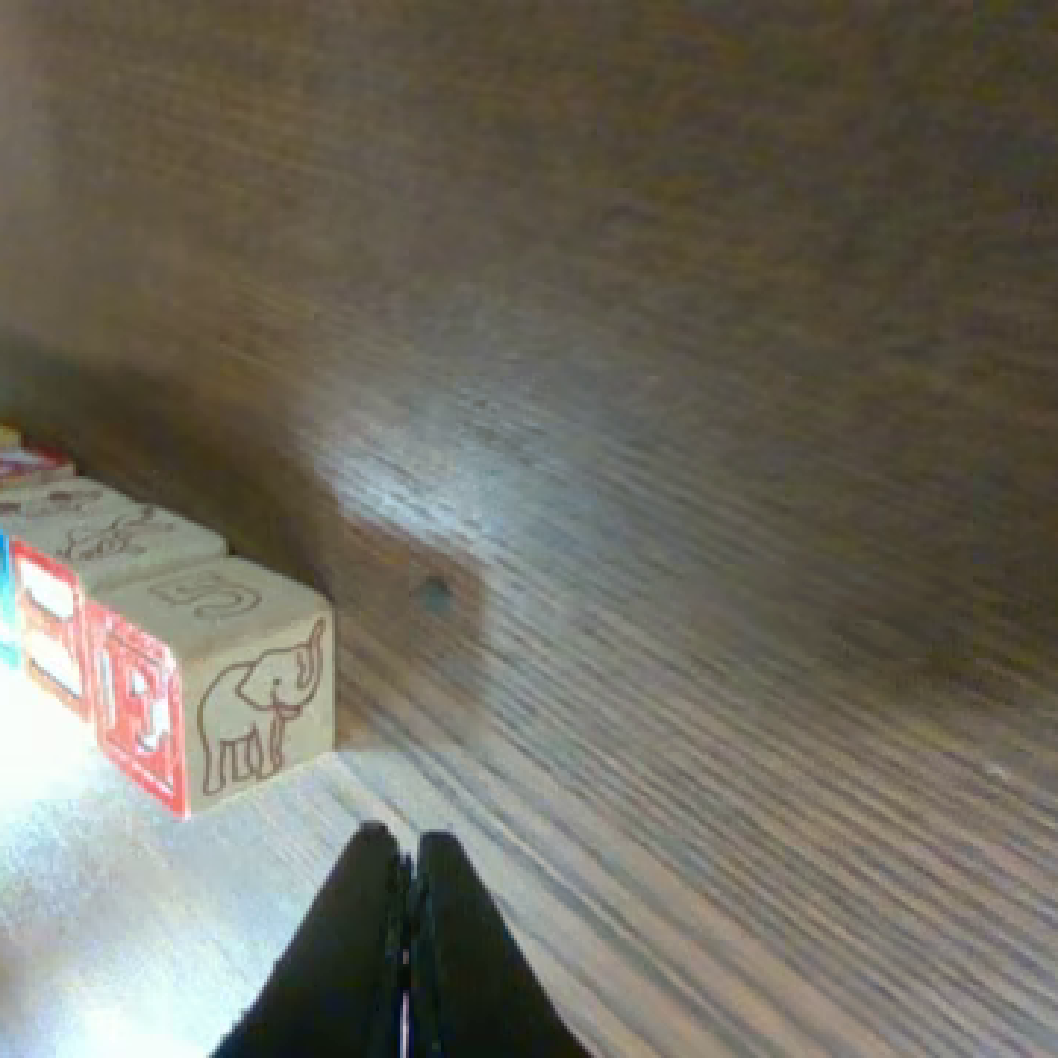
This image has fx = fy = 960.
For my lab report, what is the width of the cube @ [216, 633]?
Roughly 43mm.
